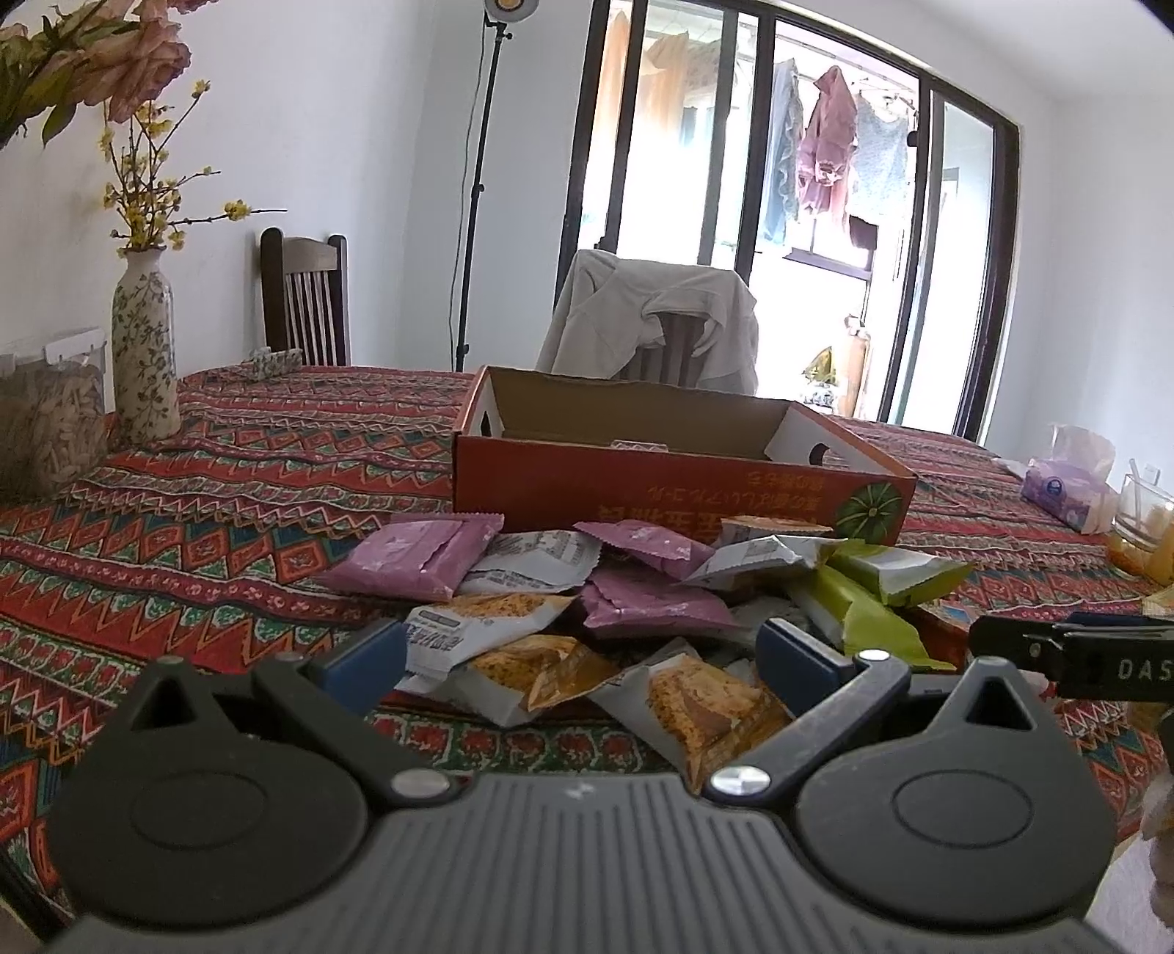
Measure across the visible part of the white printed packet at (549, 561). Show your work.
Actual span: about 6.7 cm
Edge pixels: (477, 563), (598, 561)
Span in the image = sqrt((598 - 477)^2 + (563 - 561)^2) = 121 px
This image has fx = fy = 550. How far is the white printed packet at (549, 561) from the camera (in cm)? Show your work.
Distance = focal length * actual span / span in the image = 550 * 6.7 / 121 = 30.5 cm
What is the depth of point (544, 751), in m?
0.20
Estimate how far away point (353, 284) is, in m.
1.36
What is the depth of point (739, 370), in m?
1.35
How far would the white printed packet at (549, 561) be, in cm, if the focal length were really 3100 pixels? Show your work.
Distance = focal length * actual span / span in the image = 3100 * 6.7 / 121 = 171.7 cm
